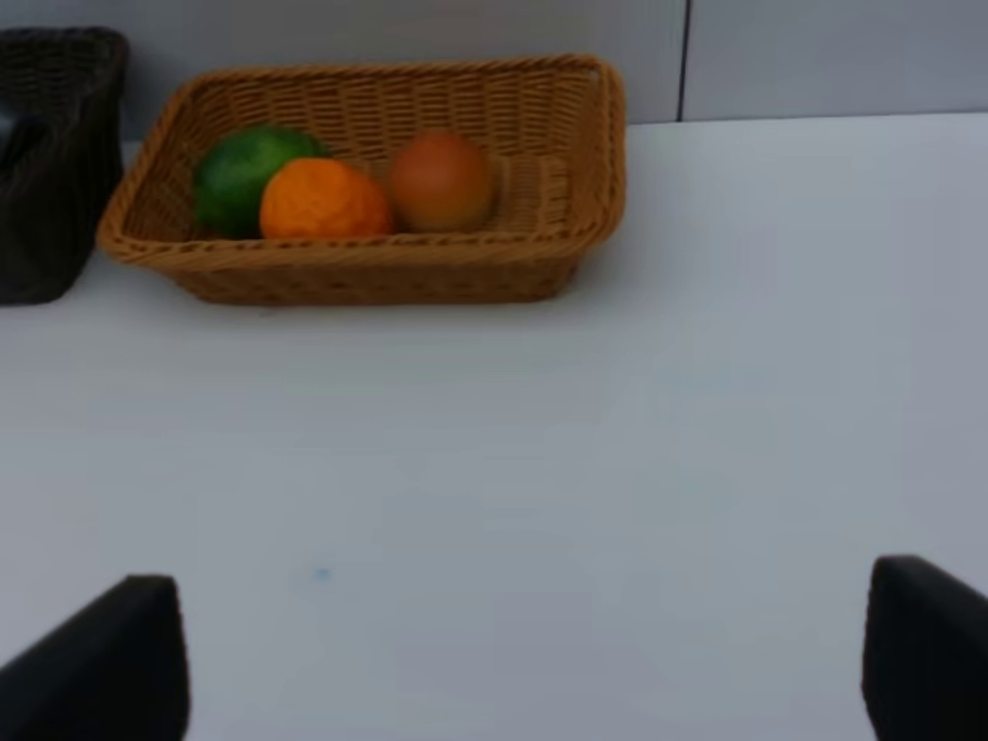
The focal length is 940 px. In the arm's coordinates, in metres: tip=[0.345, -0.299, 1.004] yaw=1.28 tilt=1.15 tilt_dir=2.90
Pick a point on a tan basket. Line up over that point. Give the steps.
Tan basket: at (372, 270)
Spot straight below the gripper: below the image
Error right in the image ≈ -0.081 m
Error up in the image ≈ 0.332 m
Image right, in the arm's axes = (cos(yaw), sin(yaw)) = (cos(1.28), sin(1.28)) = (0.287, 0.958)
Image up, in the arm's axes = (-sin(yaw), cos(yaw)) = (-0.958, 0.287)
Move = error right * image right + error up * image up = -0.081 * (0.287, 0.958) + 0.332 * (-0.958, 0.287) = (-0.341, 0.018) m
Target = tip + move = (0.345, -0.299) + (-0.341, 0.018) = (0.004, -0.281) m
Distance to move = sqrt((-0.341)^2 + 0.018^2) = 0.341 m
Lined up before the move (within 0.02 m)? 0.341 >= 0.02, so no
